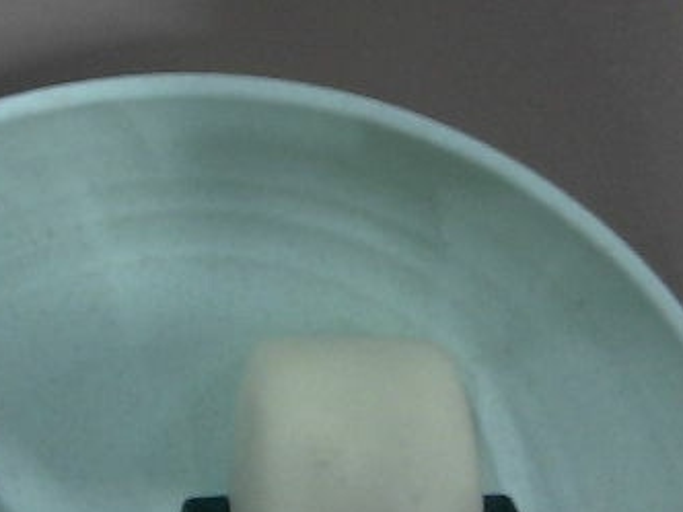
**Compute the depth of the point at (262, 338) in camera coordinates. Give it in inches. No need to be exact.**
~7 inches

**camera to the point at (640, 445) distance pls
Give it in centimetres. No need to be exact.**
~17 centimetres

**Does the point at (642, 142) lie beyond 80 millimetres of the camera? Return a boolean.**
true

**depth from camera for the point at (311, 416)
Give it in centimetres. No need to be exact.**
~14 centimetres

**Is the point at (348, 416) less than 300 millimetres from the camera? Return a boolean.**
true

